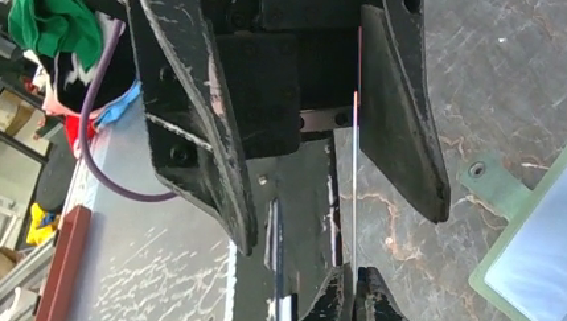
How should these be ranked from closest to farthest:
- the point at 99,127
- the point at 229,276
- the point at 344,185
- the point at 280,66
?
the point at 280,66 < the point at 344,185 < the point at 229,276 < the point at 99,127

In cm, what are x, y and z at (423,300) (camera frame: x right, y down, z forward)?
(8.6, 8.6, 33.7)

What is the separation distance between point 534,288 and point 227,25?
19.4 cm

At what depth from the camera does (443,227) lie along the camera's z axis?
0.352 meters

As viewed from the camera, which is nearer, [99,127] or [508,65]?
[508,65]

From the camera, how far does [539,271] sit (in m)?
0.277

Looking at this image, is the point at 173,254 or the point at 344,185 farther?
the point at 173,254

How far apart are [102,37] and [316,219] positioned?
601 millimetres

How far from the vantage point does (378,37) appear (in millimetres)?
207

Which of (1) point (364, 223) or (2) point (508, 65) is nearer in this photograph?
(2) point (508, 65)

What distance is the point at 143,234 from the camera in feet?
2.278

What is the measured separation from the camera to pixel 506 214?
0.316 m

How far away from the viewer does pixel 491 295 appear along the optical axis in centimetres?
29.6

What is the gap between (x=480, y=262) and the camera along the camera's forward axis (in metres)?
0.309

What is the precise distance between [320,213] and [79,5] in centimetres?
59.6

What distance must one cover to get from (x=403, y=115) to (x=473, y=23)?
10.60 inches

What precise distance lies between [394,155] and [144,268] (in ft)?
1.633

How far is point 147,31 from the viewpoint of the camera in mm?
209

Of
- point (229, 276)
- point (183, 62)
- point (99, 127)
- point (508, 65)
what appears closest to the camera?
point (183, 62)

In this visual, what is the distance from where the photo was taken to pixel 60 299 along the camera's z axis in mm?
756

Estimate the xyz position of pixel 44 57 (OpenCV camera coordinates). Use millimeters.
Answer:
(-368, -158, 967)

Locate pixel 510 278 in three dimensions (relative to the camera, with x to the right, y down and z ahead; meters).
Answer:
(0.121, 0.062, 0.287)

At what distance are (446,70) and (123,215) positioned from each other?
0.495 m
